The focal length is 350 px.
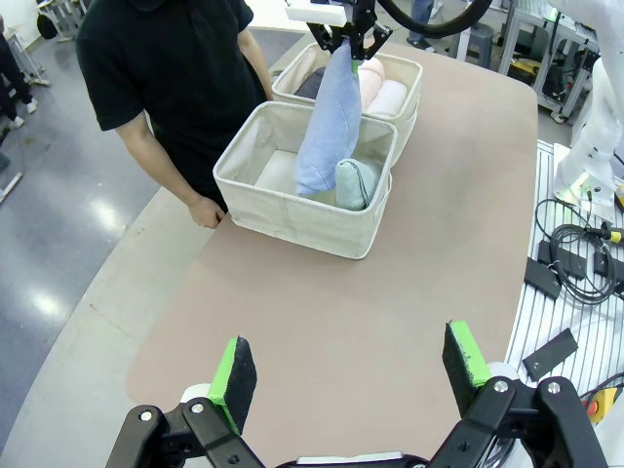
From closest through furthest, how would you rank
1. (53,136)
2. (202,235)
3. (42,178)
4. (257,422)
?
(257,422) → (202,235) → (42,178) → (53,136)

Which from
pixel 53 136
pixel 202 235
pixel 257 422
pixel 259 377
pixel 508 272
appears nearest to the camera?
pixel 257 422

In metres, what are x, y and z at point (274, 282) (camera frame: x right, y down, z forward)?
(-0.063, 0.080, 0.626)

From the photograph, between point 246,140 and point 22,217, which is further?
point 22,217

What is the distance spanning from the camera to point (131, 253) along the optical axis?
1712mm

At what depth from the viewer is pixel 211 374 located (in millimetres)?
549

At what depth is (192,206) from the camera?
2.908 ft

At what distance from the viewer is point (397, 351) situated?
54.6cm

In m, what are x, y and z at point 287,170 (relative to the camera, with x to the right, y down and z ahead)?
(-0.049, -0.144, 0.749)

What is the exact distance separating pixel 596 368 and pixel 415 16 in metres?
2.49

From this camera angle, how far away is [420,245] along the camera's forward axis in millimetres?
639

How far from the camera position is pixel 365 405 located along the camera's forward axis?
1.666ft

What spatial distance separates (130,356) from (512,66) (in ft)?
9.79

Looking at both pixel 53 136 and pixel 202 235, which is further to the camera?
pixel 53 136

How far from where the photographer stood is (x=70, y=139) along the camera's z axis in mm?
2313

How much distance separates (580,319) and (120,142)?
2.67m

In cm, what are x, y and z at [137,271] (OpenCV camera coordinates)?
(-87.7, 17.4, 165.7)

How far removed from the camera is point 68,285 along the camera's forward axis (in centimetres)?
164.7

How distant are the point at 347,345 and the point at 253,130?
439 millimetres

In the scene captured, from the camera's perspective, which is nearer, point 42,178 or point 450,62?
point 450,62

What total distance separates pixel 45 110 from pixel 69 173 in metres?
1.29

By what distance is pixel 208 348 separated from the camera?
572 millimetres

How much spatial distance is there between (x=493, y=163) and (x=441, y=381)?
501 mm
